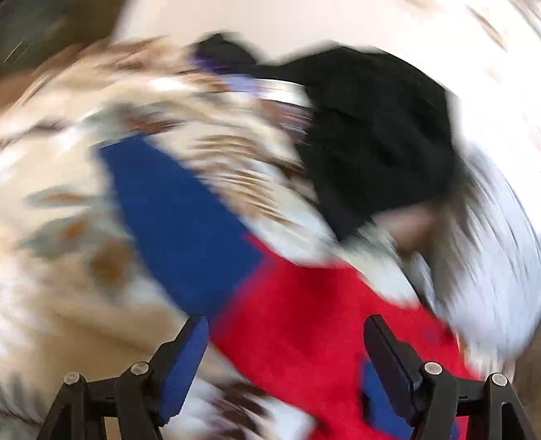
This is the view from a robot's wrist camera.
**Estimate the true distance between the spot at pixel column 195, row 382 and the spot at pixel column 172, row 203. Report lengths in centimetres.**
about 15.4 cm

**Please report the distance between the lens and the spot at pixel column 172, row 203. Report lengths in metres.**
about 0.221 m

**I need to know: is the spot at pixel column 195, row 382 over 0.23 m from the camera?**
no

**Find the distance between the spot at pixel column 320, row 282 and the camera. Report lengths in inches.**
about 9.2 in

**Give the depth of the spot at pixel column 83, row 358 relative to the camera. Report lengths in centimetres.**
about 10.7 cm

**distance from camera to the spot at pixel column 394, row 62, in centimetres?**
about 48.4 cm

